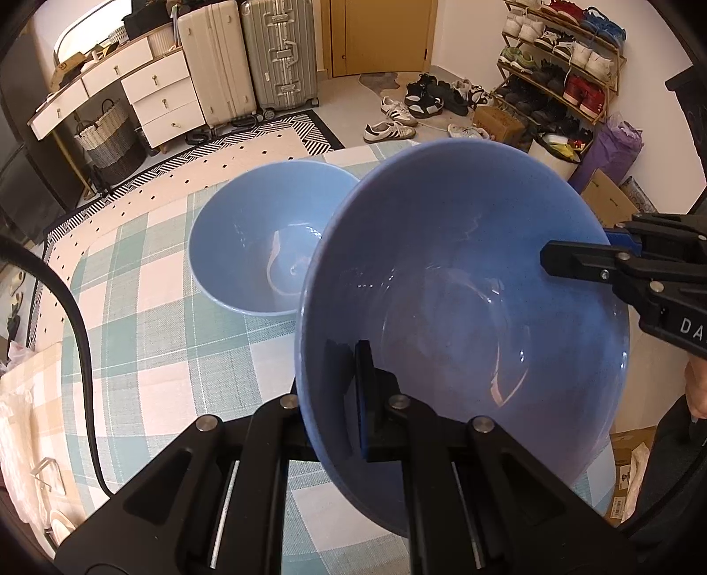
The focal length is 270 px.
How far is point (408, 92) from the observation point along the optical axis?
4.171 feet

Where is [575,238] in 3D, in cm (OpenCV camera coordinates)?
(12.3, -2.1, 10.5)

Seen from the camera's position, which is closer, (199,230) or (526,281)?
(526,281)

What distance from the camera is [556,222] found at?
4.25 inches

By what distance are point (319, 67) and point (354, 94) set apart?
0.421 m

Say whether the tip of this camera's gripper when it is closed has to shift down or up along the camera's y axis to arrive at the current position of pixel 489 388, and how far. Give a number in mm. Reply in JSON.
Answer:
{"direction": "down", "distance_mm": 31}

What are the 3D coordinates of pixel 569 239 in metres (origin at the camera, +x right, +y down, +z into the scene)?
(0.119, -0.020, 0.108)

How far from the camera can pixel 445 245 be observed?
0.436ft

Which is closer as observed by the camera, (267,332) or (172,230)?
(267,332)

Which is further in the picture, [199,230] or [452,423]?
[199,230]

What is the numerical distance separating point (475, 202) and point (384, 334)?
0.079 metres

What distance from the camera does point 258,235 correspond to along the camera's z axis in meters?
0.267

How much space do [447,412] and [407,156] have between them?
0.423ft

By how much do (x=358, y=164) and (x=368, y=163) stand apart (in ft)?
0.052

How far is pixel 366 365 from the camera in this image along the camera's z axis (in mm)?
91

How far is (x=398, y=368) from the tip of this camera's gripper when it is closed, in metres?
0.029

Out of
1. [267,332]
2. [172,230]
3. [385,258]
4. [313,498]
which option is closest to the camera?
[385,258]

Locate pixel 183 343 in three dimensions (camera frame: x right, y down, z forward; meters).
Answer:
(-0.171, 0.069, 0.243)

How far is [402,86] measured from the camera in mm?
1452

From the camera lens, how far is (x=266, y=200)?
26.5 centimetres

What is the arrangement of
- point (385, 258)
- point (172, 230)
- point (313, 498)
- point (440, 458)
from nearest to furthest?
point (440, 458), point (385, 258), point (313, 498), point (172, 230)

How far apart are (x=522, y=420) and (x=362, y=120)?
1.358m

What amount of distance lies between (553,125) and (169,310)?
64.28 inches

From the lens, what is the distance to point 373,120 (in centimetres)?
117.3

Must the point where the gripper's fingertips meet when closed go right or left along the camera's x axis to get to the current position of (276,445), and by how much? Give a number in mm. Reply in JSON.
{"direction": "left", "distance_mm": 17}

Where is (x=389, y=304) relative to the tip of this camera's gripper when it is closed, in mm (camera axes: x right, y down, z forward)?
(22, -21, 3)

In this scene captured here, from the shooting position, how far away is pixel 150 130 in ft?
3.095
